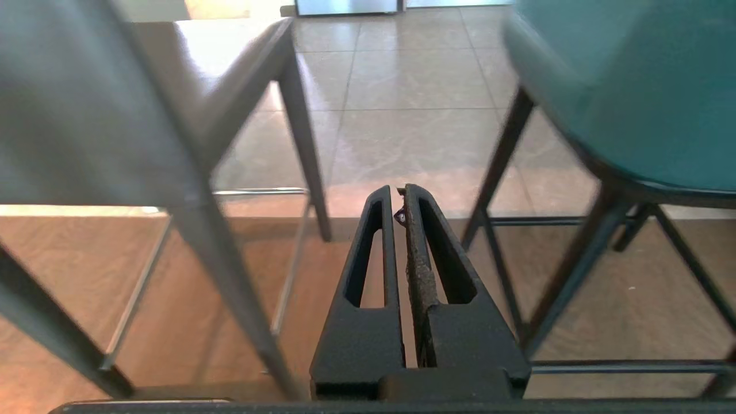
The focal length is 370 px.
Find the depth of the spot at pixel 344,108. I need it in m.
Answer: I'd say 1.445 metres.
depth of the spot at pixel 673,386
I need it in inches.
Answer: It's roughly 28.1 inches from the lens.
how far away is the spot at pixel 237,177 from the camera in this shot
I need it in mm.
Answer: The spot at pixel 237,177 sits about 1199 millimetres away.
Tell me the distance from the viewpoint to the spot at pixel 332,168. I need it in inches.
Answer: Its depth is about 47.2 inches.
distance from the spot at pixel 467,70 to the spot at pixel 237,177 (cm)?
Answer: About 107.0 centimetres.
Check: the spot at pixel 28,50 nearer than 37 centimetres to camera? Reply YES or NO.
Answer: YES.
